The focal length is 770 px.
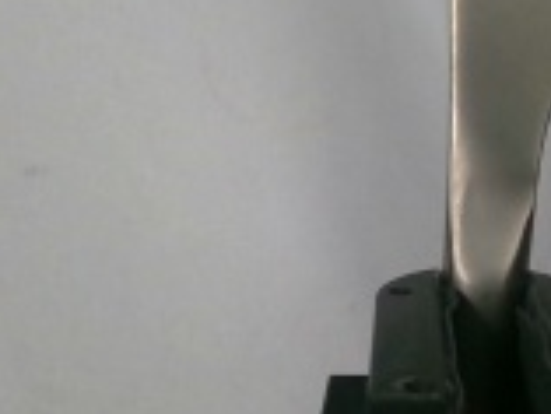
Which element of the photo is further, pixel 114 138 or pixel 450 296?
pixel 114 138

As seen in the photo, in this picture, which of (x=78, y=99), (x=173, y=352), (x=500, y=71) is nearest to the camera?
(x=500, y=71)

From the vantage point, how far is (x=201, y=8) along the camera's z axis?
0.170 m

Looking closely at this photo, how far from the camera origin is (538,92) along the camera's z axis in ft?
0.273

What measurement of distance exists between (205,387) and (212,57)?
0.223 ft

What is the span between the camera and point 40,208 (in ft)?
0.542

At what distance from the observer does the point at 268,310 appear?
148 mm

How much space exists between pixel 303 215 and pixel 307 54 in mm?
35

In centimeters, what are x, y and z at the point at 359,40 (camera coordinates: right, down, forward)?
(1.8, -3.4, 16.0)

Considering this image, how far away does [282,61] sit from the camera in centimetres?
16.3

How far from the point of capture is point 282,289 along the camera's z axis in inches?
5.85

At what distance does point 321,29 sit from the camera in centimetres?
16.3

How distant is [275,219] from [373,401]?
0.271 ft

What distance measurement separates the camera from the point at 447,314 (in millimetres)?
89

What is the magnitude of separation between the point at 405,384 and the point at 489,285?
2.1 centimetres

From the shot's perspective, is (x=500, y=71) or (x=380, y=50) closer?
(x=500, y=71)

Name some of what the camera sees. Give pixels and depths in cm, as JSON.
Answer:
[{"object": "metal knife", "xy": [528, 50], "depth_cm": 8.3}]

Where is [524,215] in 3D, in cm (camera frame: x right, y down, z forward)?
(2.9, 0.1, 8.7)
